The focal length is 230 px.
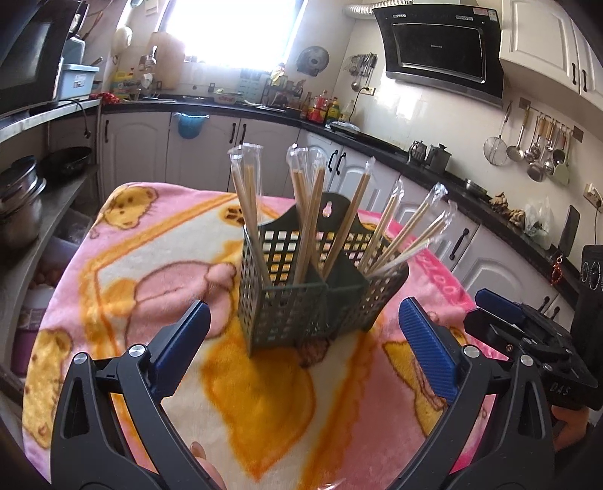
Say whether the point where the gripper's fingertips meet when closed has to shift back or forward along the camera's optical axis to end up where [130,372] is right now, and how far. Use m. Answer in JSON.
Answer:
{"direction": "back", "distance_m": 0.079}

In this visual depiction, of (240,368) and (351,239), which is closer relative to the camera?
(240,368)

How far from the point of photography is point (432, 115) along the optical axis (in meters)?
1.16

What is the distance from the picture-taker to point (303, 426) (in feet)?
0.56

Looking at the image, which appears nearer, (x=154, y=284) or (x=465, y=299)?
(x=154, y=284)

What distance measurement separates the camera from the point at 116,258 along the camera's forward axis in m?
0.27

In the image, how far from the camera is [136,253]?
0.29m

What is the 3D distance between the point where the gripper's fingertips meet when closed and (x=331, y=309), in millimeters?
111

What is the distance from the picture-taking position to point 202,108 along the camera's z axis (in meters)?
1.03

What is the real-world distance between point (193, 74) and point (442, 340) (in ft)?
6.41

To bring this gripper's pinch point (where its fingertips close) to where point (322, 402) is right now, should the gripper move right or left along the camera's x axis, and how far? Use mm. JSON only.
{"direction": "right", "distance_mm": 22}

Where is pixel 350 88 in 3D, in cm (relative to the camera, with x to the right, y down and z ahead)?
(42.8, -131.3, 167.3)

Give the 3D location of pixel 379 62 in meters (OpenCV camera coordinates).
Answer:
(0.636, -1.454, 1.401)

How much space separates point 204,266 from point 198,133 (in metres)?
1.05

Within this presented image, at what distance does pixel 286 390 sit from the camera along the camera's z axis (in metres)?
0.20

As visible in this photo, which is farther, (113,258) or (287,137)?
(287,137)

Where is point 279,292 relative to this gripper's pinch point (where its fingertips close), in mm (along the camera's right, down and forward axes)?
(-17, 8, 56)

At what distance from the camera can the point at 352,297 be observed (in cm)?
23.2

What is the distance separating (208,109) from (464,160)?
57.82 inches

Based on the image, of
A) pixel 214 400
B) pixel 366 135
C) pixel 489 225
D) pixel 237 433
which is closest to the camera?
pixel 237 433

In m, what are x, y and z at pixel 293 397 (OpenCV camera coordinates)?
(-0.008, 0.160, 0.198)

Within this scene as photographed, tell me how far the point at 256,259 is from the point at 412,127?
5.130 ft

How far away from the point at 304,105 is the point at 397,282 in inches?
73.04

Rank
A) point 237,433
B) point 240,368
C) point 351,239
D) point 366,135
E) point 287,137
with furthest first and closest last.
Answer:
point 287,137, point 366,135, point 351,239, point 240,368, point 237,433

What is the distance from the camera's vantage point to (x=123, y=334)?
187mm

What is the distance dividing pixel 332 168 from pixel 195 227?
963 millimetres

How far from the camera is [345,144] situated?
110.7 centimetres
